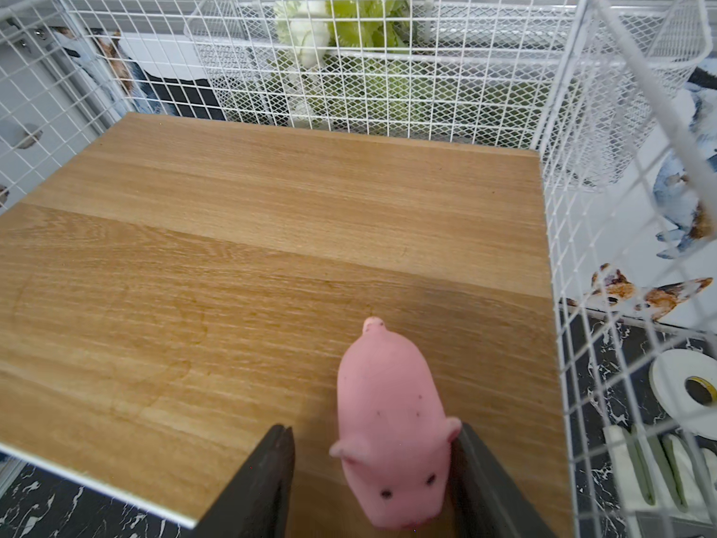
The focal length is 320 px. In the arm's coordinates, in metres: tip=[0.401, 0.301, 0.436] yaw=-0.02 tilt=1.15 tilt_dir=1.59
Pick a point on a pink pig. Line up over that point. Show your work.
Pink pig: at (396, 430)
Going straight down, the gripper lands at: (374, 439)
Error right in the picture ≈ 0.007 m
Error up in the picture ≈ -0.003 m
Picture right, in the arm's axes = (cos(yaw), sin(yaw)) = (cos(-0.02), sin(-0.02)) = (1.000, -0.020)
Picture up, in the arm's axes = (-sin(yaw), cos(yaw)) = (0.020, 1.000)
Move = error right × picture right + error up × picture up = 0.007 × (1.000, -0.020) + (-0.003) × (0.020, 1.000) = (0.007, -0.003) m
Goal = tip + move = (0.401, 0.301) + (0.007, -0.003) = (0.408, 0.298) m
Length of the move = √(0.007² + (-0.003)²) = 0.008 m
Lined up before the move (within 0.02 m)? 0.008 < 0.02, so yes
